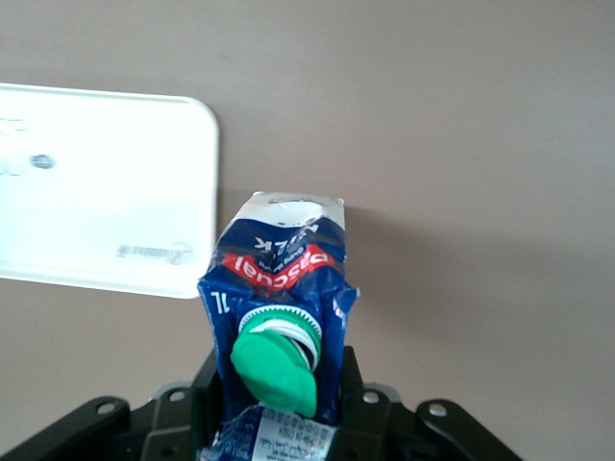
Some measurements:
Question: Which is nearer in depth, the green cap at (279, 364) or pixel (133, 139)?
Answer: The green cap at (279, 364)

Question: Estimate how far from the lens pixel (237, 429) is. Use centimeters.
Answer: Around 13.1 cm

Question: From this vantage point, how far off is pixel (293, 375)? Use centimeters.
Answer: Around 11.9 cm

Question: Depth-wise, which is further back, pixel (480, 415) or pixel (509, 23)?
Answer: Pixel (480, 415)

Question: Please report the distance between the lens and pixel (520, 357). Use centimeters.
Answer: Around 41.7 cm

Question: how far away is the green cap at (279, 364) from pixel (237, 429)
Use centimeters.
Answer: Around 3.3 cm

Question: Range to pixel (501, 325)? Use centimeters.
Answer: Around 41.0 cm

